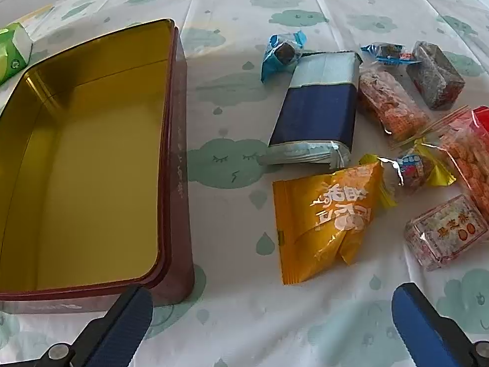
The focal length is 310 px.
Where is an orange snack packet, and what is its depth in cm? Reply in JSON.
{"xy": [323, 213], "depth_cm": 16.5}
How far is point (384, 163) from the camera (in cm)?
19.2
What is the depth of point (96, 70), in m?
0.26
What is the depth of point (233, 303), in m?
0.17
